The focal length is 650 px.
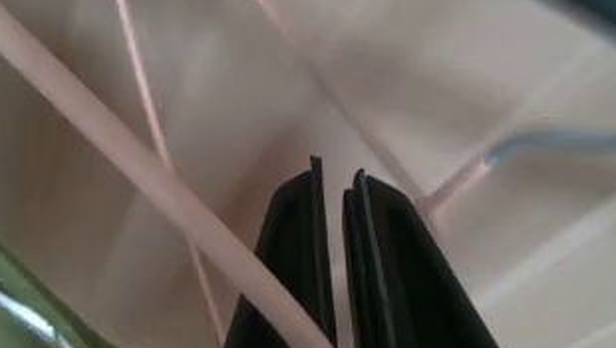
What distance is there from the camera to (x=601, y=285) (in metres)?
0.693

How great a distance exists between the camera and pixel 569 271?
677mm

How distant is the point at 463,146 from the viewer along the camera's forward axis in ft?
1.763

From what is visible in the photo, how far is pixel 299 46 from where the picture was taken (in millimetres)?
461

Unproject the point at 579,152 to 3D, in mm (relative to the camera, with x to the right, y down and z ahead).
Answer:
(223, -17, 536)

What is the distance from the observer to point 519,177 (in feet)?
1.849

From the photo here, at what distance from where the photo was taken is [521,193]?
580 mm

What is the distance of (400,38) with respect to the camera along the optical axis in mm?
453

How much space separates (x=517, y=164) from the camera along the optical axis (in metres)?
0.550

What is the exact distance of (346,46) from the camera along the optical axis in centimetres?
45.9
